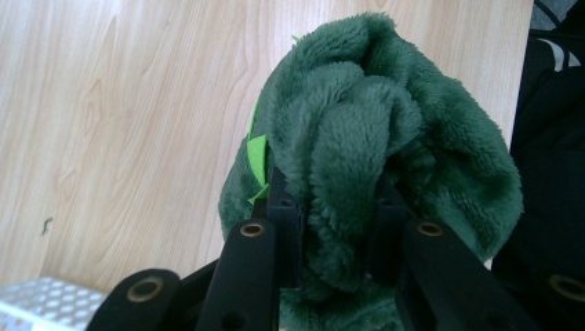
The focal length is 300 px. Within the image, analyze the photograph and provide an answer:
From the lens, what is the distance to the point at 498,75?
0.875ft

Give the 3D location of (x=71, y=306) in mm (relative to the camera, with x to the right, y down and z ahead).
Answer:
(-191, 121, 255)

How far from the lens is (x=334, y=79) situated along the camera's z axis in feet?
0.262

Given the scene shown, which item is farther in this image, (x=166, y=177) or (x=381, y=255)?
(x=166, y=177)

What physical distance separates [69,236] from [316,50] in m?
0.340

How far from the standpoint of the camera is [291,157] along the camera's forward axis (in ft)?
0.273

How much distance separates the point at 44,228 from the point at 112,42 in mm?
208

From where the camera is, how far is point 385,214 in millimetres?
75

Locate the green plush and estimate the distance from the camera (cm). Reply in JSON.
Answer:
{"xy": [358, 171], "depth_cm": 7.5}

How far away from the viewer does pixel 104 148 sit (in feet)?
1.013

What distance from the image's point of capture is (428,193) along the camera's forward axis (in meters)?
0.092

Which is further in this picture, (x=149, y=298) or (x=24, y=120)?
(x=24, y=120)

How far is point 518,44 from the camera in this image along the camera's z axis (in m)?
0.267

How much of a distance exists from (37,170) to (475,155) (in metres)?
0.398

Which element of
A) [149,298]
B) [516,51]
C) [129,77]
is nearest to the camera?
[149,298]

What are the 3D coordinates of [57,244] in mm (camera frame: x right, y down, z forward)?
(-243, 82, 306)

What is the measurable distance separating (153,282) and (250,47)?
27.7 cm

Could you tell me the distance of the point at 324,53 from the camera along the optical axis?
0.084 meters
